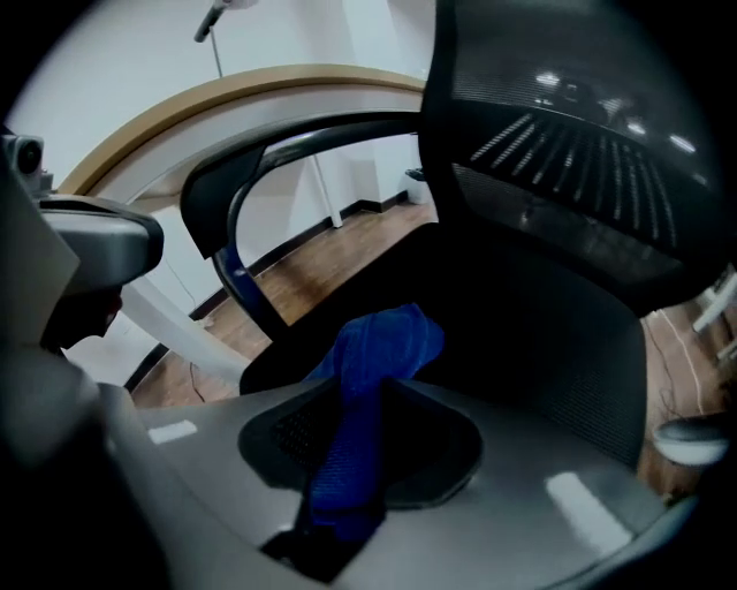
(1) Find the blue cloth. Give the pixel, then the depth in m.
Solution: (374, 346), 0.108 meters
